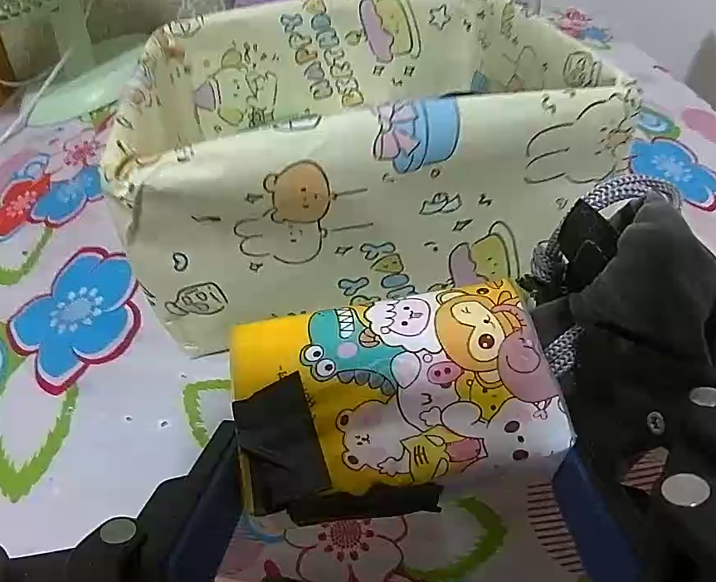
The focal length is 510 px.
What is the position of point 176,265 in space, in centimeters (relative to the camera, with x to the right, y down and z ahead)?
(-6.2, -0.9, 16.6)

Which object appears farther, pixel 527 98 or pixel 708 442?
pixel 527 98

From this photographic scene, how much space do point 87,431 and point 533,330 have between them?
18.3 cm

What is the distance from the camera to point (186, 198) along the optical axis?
0.472 ft

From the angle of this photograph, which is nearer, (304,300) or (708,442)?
(708,442)

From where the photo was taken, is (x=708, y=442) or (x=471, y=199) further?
(x=471, y=199)

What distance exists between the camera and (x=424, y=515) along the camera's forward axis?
16.3 centimetres

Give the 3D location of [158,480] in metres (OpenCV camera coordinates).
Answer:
(-0.078, 0.072, 0.176)

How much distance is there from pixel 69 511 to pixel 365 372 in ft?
0.484

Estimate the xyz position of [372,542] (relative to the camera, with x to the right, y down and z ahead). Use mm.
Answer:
(4, 85, 158)

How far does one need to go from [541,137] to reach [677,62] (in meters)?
0.744

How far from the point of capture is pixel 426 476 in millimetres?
100

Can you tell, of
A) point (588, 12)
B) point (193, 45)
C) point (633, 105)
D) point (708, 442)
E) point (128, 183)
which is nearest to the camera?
point (708, 442)

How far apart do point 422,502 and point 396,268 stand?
0.103m

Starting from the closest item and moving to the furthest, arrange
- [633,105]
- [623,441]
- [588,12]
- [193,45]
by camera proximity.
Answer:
[623,441]
[633,105]
[193,45]
[588,12]

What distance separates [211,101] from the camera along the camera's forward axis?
27.1cm

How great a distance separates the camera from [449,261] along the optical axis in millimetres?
199

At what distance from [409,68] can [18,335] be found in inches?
10.59

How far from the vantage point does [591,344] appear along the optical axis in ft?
0.347

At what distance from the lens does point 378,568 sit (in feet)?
0.497

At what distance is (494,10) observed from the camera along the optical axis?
0.818 ft

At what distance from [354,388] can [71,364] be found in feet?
0.565

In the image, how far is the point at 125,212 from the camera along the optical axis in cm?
14.3
